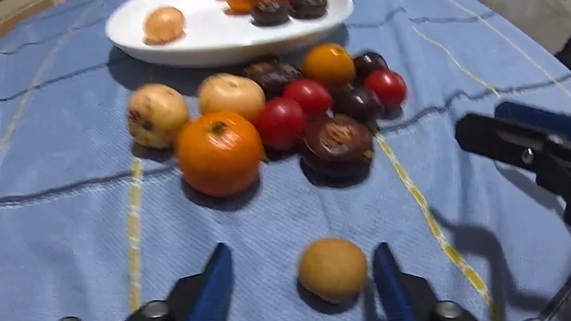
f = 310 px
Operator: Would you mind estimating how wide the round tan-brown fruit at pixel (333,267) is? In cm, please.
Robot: Roughly 2.9 cm
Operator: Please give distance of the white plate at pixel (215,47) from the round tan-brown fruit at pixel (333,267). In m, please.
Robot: Roughly 0.163 m
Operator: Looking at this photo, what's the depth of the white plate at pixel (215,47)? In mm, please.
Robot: Roughly 195 mm
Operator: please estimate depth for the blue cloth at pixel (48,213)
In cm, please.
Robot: Roughly 14.4 cm
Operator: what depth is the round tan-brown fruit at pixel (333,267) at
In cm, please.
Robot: Roughly 11.6 cm
